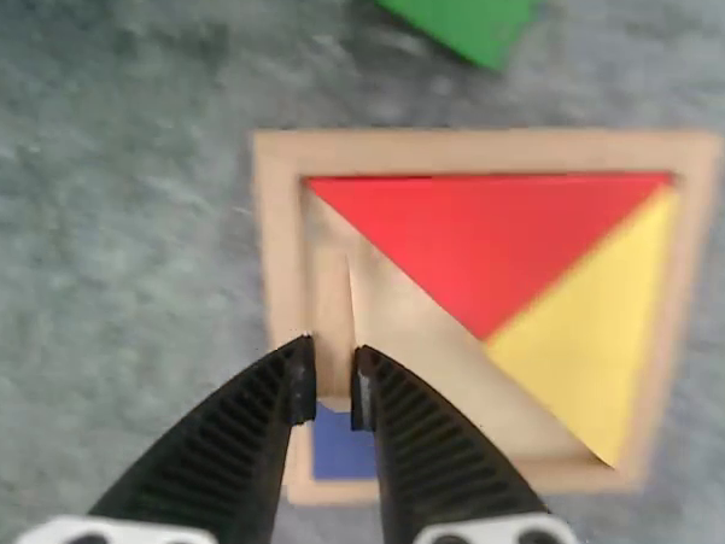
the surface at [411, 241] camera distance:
158mm
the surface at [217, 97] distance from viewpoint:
146mm
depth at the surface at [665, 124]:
164mm
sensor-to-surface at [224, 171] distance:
152mm
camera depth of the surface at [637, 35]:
152mm
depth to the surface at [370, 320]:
172mm
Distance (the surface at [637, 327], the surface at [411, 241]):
80mm
